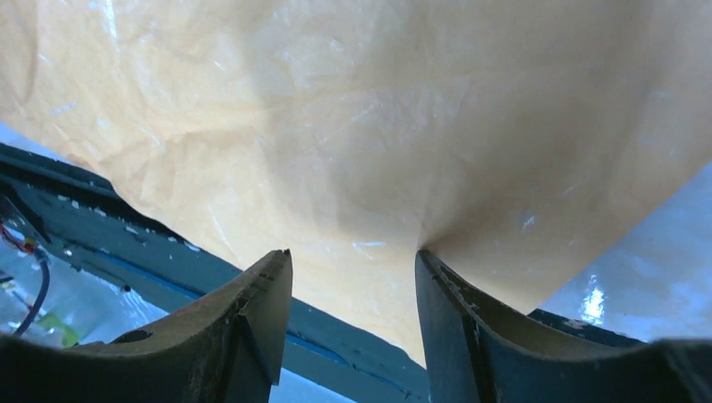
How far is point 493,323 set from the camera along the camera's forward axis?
0.258 feet

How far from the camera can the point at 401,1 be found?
0.311 feet

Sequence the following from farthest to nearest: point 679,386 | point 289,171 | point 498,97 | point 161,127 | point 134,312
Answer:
point 134,312
point 161,127
point 289,171
point 498,97
point 679,386

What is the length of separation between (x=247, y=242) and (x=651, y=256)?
16.9cm

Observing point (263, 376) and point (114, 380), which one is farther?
point (263, 376)

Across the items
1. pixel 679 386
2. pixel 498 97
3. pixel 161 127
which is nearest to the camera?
pixel 679 386

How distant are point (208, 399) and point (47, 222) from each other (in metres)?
0.39

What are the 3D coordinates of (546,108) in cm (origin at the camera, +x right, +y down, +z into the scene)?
(4.6, -2.2, 9.4)

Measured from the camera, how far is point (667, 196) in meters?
0.09

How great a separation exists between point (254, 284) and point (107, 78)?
0.13 meters

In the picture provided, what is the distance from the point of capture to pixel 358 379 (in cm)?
25.3

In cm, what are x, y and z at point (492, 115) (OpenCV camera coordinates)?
(3.5, -2.2, 10.2)

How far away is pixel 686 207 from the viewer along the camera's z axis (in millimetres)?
95

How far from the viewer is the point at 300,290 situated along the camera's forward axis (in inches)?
8.36

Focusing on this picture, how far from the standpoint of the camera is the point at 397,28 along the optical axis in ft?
0.33

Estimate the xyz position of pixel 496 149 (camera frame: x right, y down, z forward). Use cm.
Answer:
(3.8, -1.4, 10.8)

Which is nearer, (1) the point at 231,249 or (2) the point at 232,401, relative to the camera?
(2) the point at 232,401

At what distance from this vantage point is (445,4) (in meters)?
0.09

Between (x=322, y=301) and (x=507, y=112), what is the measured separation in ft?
0.47

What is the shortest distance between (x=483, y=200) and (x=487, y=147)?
0.02 metres

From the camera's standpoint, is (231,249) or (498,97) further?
(231,249)

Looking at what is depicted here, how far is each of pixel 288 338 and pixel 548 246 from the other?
194mm

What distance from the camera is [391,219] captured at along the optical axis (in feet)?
0.47
